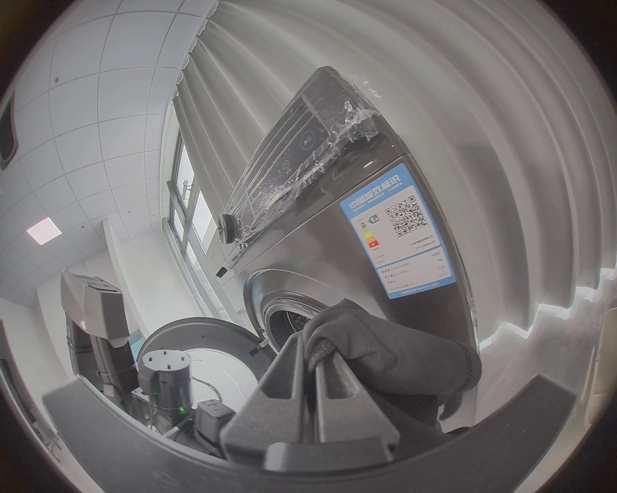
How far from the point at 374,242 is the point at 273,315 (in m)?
0.33

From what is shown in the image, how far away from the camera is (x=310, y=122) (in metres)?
0.13

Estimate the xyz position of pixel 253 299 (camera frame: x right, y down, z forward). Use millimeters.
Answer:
(-136, 130, 388)

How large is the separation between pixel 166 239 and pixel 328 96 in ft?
13.92

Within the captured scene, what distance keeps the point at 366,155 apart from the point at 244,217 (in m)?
0.20

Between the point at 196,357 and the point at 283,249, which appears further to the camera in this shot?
the point at 196,357

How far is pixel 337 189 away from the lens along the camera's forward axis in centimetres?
15.0

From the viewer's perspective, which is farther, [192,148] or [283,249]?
[192,148]

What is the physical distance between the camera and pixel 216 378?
0.33 metres

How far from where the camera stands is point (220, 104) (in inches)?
30.35

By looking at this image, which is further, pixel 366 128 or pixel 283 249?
pixel 283 249

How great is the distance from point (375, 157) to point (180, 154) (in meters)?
2.92

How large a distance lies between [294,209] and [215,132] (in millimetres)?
1143

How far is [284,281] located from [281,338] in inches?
10.02

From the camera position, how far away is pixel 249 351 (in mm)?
408

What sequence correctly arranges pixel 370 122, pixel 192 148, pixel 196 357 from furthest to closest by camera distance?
pixel 192 148 > pixel 196 357 > pixel 370 122

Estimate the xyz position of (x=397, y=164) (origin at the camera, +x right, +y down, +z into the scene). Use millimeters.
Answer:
(68, -64, 112)

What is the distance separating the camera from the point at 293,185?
0.17 metres

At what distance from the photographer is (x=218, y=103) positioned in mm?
778

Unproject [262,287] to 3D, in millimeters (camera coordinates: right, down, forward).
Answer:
(-97, 84, 331)

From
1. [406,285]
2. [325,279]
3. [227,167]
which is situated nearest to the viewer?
[406,285]

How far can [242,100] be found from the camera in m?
0.68

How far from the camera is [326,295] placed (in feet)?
0.72
